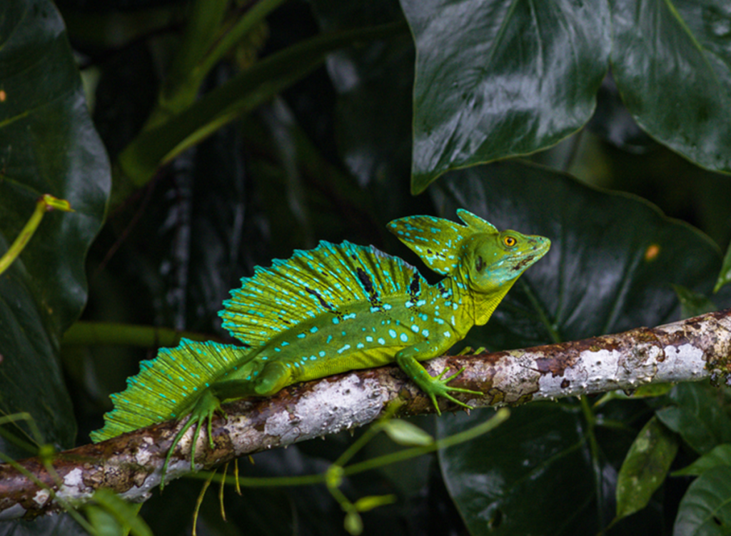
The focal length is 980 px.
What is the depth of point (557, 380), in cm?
48.7
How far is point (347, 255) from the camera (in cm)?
54.1
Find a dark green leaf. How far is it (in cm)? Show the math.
Location: (564, 305)
Edge pixels: (535, 531), (590, 188)
Size in the image = sqrt((590 - 535)^2 + (531 - 188)^2) = 347 px
Physical size ≈ 22.9 cm
Distance from the camera = focal length * physical size / size in the image = 980 * 22.9 / 347 = 64.7 cm
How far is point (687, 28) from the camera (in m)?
0.589
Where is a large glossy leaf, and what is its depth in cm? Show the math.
Location: (582, 255)
Edge pixels: (435, 200), (707, 290)
Size in the image = sqrt((707 - 435)^2 + (290 - 200)^2) = 287 px
Physical size ≈ 19.1 cm
Distance from the camera = focal length * physical size / size in the image = 980 * 19.1 / 287 = 65.2 cm
